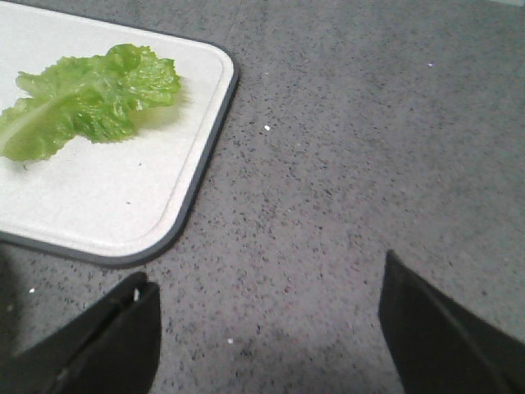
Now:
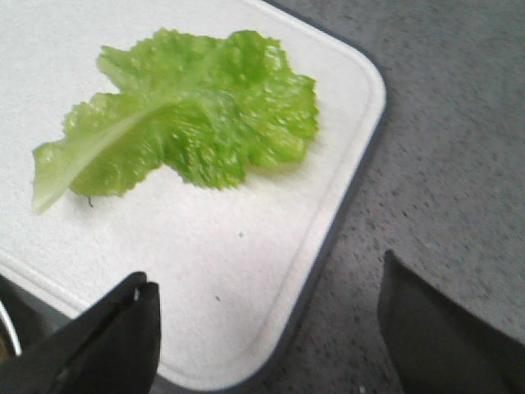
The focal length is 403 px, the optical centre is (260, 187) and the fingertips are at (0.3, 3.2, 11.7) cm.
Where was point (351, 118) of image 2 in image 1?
[211, 84]
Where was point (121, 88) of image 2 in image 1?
[37, 95]
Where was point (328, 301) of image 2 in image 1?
[213, 192]
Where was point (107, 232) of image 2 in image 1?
[40, 182]
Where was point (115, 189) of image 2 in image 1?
[41, 154]
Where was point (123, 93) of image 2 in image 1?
[38, 97]
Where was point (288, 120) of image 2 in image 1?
[158, 86]
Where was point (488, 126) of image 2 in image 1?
[312, 72]
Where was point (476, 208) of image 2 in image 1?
[310, 119]
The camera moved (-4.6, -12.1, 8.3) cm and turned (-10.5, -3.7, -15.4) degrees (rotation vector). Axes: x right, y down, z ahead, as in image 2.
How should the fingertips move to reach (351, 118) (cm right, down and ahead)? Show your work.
In image 1: (211, 84)
Lens distortion: small
Without the rotation = (211, 84) rotated by (10.5, 3.7, 15.4) degrees = (276, -5)
Disparity in y = -5 - 118 = -123 px
Pixels from centre = -5 - 187 = -192 px
Depth = (focal length × move down - pixels from centre × move ahead) / disparity = (403 × (-12.1) - (-192) × 8.3) / (-123) = (-4876.3 - (-1593.6)) / (-123) = -3282.7 / (-123) = 26.7 cm
Right of the camera = (x - centre x) × depth / focal length = (351 - 260) × 26.7 / 403 = 6.0 cm
Down from the camera = (y - centre y) × depth / focal length = (118 - 187) × 26.7 / 403 = -4.6 cm
From the fingertips = (right, down, depth) - fingertips = (6.0, -4.6, 26.7) - (0.3, 3.2, 11.7) = (5.7, -7.8, 15.0) cm
Would closing now pinch that exact spot? no
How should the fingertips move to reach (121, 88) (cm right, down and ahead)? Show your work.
In image 1: (37, 95)
Lens distortion: small
Without the rotation = (37, 95) rotated by (10.5, 3.7, 15.4) degrees = (98, -38)
Disparity in y = -38 - 88 = -126 px
Pixels from centre = -38 - 187 = -225 px
Depth = (focal length × move down - pixels from centre × move ahead) / disparity = (403 × (-12.1) - (-225) × 8.3) / (-126) = (-4876.3 - (-1867.5)) / (-126) = -3008.8 / (-126) = 23.9 cm
Right of the camera ≈ -8.1 cm
Down from the camera ≈ -5.8 cm
From the fingertips = (right, down, depth) - fingertips = (-8.1, -5.8, 23.9) - (0.3, 3.2, 11.7) = (-8.4, -9.0, 12.2) cm
Would closing now pinch that exact spot? no
